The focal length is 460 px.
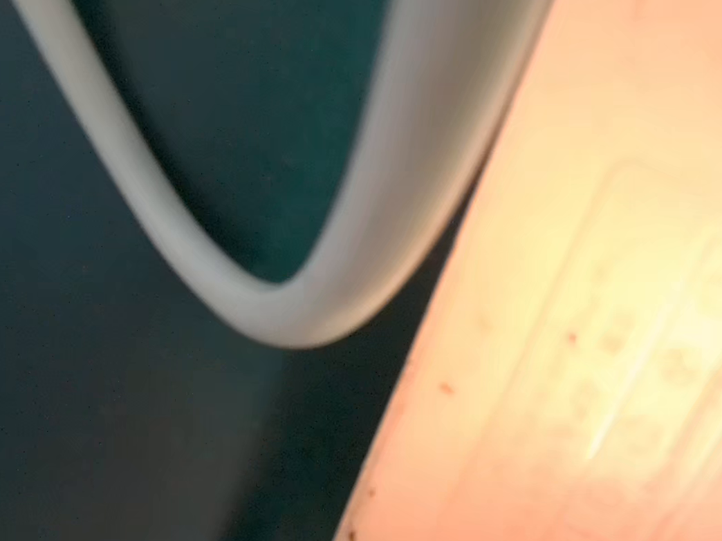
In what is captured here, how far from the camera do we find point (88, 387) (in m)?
0.098

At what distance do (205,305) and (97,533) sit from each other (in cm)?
5.8

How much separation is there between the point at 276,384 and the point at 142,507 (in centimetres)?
4.2

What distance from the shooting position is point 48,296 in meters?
0.096

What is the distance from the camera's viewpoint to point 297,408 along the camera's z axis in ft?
0.295

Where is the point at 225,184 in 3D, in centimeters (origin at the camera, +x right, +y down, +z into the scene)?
(-2.3, -1.3, 8.6)

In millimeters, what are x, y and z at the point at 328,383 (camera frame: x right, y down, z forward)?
(-6, 21, 88)

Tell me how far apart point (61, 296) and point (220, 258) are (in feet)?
0.117

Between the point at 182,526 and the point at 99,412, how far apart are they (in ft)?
0.094

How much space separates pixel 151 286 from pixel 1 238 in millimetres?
29

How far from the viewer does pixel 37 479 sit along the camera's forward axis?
0.104 meters

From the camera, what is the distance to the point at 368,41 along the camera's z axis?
7.8 cm

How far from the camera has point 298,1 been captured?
80mm

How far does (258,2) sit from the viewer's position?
0.081 metres

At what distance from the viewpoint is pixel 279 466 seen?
0.092m

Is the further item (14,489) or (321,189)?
(14,489)

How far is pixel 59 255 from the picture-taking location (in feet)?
0.309

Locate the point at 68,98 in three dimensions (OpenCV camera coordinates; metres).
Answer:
(-0.046, -0.025, 0.085)

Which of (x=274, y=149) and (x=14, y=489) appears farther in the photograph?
(x=14, y=489)

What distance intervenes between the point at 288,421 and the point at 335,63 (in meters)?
0.061

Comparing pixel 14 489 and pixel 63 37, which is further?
pixel 14 489
